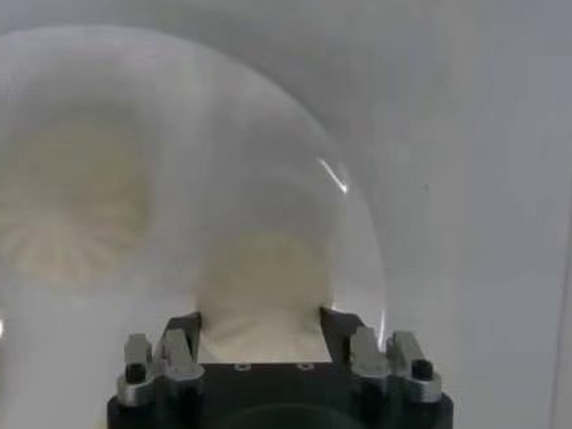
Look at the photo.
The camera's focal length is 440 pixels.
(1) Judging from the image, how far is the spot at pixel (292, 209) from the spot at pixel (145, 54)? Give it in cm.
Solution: Straight line: 11.8 cm.
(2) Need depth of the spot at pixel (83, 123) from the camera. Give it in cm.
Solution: That's 21.8 cm.
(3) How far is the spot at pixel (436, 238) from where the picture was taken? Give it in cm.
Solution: Somewhere near 32.6 cm.
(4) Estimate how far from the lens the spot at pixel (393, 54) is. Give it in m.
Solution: Roughly 0.305 m from the viewpoint.
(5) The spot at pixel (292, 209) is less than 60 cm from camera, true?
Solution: Yes.
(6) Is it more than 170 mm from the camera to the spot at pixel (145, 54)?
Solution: Yes.
